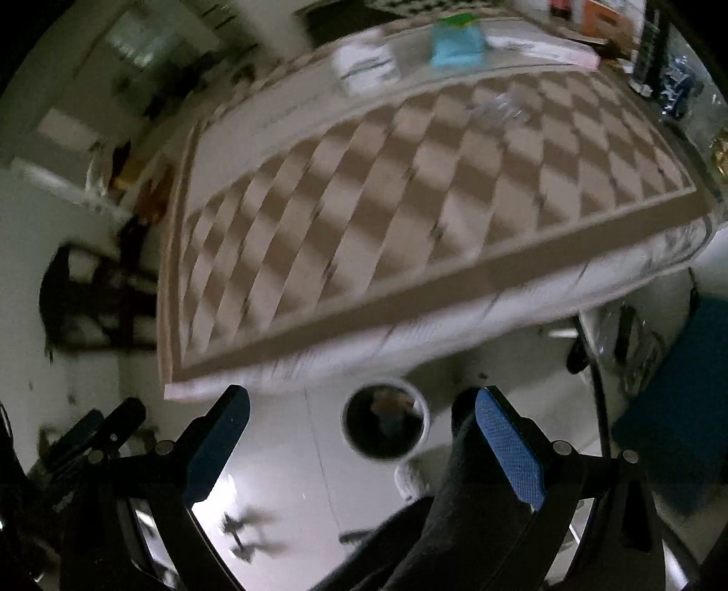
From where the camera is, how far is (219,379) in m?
0.326

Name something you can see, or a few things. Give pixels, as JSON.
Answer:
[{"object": "clear wrapper", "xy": [502, 107]}]

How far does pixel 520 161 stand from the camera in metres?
0.249

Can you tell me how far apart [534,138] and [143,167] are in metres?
3.965

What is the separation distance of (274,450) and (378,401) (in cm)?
61.0

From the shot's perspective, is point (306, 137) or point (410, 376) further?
point (410, 376)

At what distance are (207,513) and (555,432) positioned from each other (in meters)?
1.887

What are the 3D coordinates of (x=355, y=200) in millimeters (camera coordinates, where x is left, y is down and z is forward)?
(6, -125, 307)

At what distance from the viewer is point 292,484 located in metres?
1.049

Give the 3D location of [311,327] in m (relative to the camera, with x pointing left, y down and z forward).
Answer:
(0.051, 0.020, 0.292)

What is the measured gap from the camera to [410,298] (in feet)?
0.865

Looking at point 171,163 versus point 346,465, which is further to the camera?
point 171,163

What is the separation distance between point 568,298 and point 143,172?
12.856ft

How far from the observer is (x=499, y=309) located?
0.245 meters

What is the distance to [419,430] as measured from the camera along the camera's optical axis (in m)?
0.750

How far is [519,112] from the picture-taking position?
259mm

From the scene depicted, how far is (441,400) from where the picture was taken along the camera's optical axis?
0.927m

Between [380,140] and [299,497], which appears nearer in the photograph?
[380,140]
